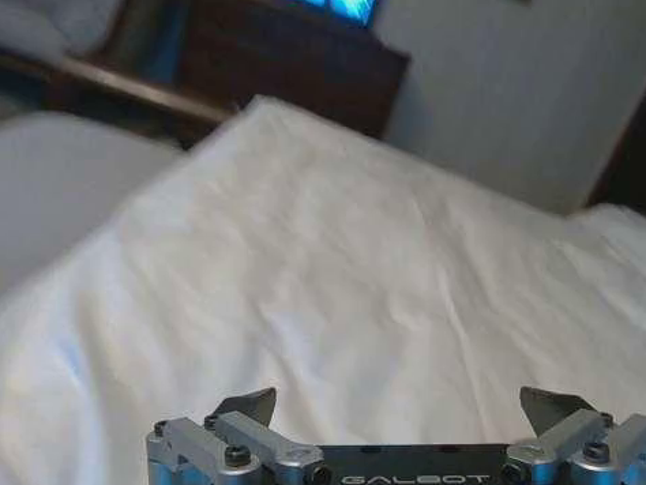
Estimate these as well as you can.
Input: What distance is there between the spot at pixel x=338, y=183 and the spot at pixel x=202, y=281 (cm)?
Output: 54.0 cm.
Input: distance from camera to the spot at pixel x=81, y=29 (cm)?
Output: 270.4 cm.
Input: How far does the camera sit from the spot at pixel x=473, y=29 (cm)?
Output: 323.5 cm.
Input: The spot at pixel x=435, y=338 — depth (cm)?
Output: 57.5 cm.
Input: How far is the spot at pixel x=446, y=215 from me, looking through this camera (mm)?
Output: 1069 mm.
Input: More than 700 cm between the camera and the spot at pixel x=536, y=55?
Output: No.
